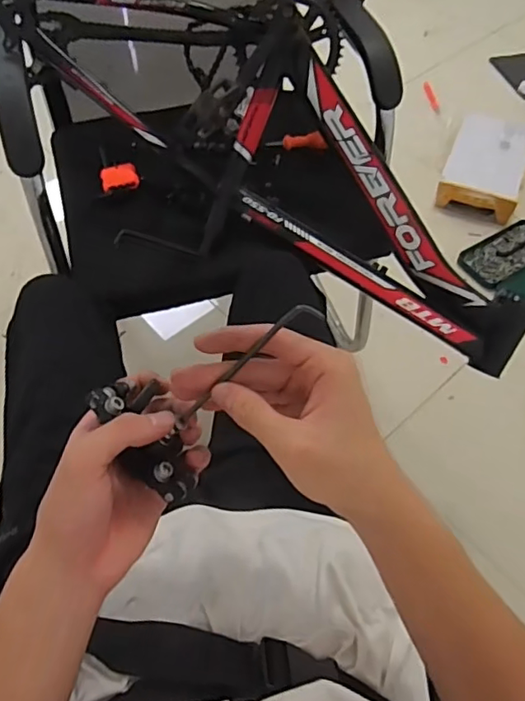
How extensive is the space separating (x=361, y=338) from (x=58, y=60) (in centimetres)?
72.7

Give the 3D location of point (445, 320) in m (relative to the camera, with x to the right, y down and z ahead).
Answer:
(0.260, -0.043, 0.807)

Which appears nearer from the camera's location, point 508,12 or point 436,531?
point 436,531

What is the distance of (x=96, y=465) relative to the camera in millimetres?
315

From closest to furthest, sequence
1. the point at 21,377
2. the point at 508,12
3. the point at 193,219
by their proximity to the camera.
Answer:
the point at 21,377 < the point at 193,219 < the point at 508,12

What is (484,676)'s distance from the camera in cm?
33.2

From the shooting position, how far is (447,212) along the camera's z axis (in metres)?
1.48

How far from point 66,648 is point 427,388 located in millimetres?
1017

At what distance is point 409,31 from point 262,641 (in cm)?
216.5

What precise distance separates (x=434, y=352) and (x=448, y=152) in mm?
663

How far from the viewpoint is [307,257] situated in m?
0.79

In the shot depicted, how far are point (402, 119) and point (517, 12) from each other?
84.8 cm

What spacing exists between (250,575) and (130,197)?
24.24 inches

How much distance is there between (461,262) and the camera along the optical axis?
1.37 m

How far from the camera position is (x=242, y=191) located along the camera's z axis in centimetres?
78.0

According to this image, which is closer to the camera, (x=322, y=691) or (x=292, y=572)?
(x=322, y=691)

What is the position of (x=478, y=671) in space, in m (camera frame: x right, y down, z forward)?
(0.123, 0.183, 0.333)

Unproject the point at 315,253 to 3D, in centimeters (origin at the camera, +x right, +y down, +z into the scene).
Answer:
(7.3, -13.6, 78.2)

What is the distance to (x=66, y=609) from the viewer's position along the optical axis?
1.053 feet

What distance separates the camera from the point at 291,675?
34.4 cm

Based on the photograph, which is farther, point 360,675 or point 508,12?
point 508,12

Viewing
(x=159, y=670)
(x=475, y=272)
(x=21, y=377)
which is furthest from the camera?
(x=475, y=272)

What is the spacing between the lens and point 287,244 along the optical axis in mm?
778
